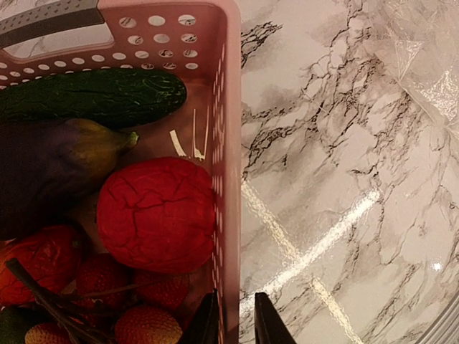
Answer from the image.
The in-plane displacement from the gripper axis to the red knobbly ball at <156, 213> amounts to 3.5cm left and 3.0cm up.
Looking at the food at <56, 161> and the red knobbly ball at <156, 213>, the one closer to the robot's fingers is the red knobbly ball.
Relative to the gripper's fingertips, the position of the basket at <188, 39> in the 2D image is higher.
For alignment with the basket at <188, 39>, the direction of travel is left.
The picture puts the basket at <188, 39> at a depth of 11.1cm.
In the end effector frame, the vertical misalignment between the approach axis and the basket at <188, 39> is 10.6cm up.
